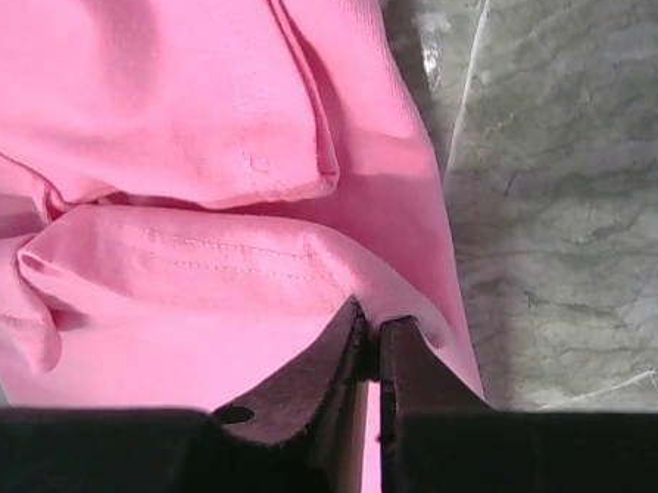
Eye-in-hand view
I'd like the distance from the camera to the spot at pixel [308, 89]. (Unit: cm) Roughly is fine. I'd estimate 14 centimeters.
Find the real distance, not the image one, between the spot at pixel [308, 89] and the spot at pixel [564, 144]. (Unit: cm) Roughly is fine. Roughly 7 centimeters.
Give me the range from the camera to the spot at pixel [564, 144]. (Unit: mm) The spot at pixel [564, 144] sits about 140 millimeters away.
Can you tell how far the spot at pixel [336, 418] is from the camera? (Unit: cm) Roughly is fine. Roughly 7 centimeters.
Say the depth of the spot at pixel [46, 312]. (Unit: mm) The camera is 224 millimeters from the spot at pixel [46, 312].
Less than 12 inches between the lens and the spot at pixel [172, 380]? yes
